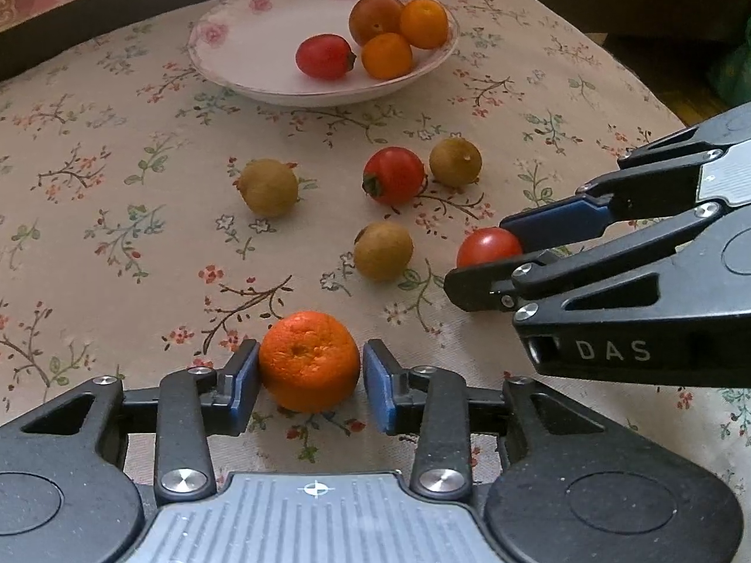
Cropping slivers off the image's lower edge, which object is lost sooner, the orange located at x=308, y=357 or the red tomato located at x=393, y=175?
the orange

To put the floral cloth located at x=83, y=236 dead centre, is aiming the camera a bit more to the right the correct fix?
no

